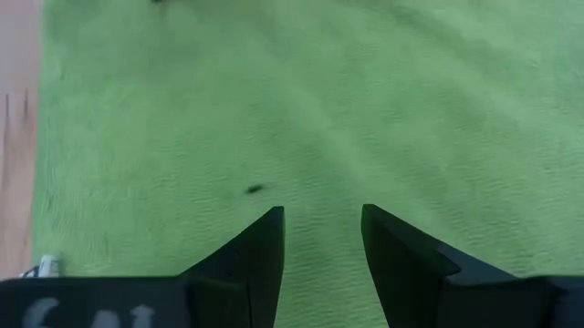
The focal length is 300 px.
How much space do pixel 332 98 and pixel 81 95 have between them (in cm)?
13.2

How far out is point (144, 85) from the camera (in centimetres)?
15.4

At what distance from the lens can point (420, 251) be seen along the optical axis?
2.70 inches

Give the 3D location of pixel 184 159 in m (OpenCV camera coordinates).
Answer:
(-0.052, -0.004, 0.141)

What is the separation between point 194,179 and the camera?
0.453 feet

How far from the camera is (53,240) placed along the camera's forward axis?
0.14m

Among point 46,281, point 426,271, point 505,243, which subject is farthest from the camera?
point 505,243

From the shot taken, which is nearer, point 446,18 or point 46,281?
point 46,281

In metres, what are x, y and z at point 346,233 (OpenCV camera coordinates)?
(0.022, 0.028, 0.126)

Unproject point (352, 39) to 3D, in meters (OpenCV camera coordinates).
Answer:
(0.030, -0.066, 0.153)

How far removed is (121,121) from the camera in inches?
5.87

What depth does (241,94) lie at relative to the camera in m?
0.15

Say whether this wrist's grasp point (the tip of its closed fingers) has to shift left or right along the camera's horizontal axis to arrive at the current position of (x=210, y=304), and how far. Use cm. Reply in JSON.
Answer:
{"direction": "left", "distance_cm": 2.1}

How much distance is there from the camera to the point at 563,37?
147 millimetres

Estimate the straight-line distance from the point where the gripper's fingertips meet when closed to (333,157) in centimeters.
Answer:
3.6

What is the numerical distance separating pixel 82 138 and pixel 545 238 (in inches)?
8.59

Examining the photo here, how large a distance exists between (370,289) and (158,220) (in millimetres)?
98

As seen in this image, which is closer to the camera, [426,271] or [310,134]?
[426,271]

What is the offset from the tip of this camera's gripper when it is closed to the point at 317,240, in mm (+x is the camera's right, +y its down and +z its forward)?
(-1, 12, 17)

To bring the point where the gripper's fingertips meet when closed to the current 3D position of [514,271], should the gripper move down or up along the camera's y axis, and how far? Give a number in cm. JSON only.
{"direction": "down", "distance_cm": 2.3}

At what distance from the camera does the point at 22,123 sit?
6.03 inches

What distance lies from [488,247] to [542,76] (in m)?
0.09

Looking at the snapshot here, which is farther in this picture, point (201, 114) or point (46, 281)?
point (201, 114)

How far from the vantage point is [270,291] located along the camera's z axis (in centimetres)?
7.8

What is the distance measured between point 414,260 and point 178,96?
0.438 feet

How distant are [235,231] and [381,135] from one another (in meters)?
0.08

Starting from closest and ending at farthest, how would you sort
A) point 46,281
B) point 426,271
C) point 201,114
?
point 46,281
point 426,271
point 201,114
